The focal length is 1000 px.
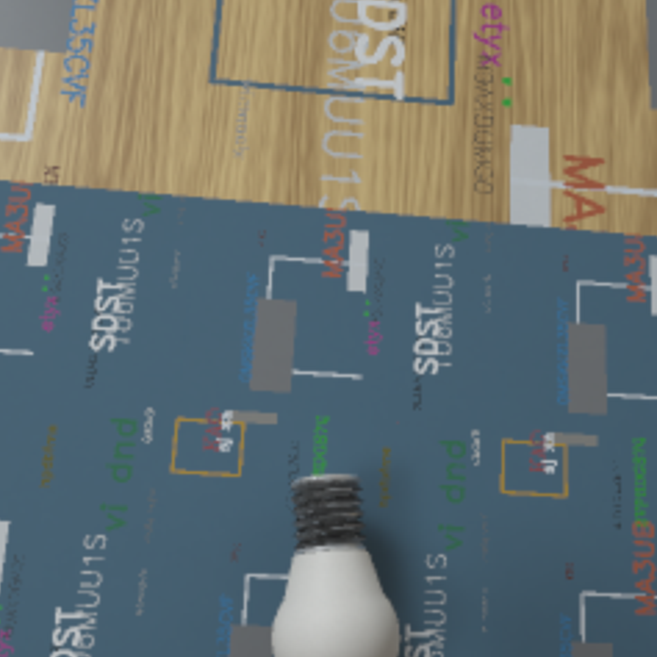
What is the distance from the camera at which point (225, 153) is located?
284 mm

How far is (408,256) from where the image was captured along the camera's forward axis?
26.4cm

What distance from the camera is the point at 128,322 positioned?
0.25 metres

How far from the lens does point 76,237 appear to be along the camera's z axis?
0.850 ft

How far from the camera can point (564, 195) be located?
11.29 inches

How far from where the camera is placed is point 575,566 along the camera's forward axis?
24.0cm
